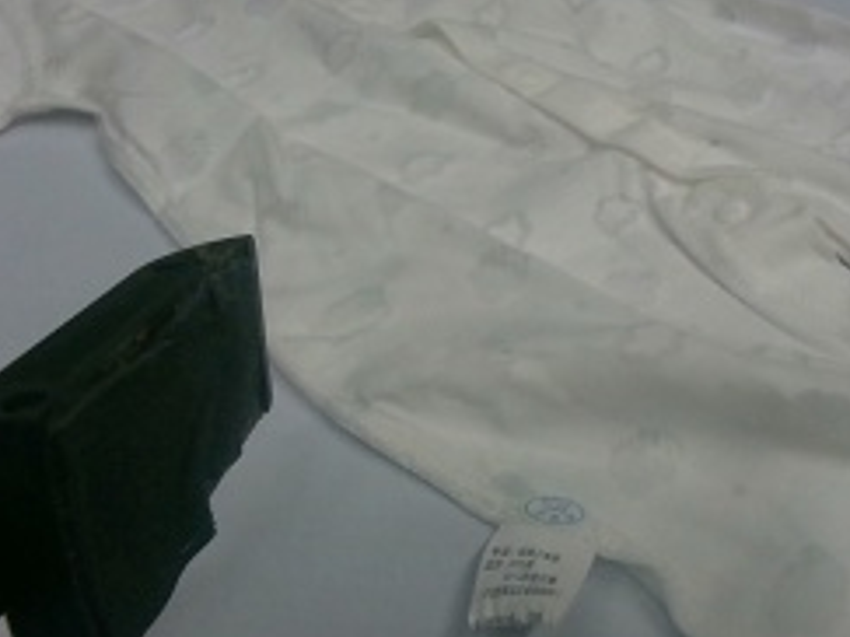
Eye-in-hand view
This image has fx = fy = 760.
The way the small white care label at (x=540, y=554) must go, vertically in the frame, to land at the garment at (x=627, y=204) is up.
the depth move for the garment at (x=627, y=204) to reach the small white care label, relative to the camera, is closer
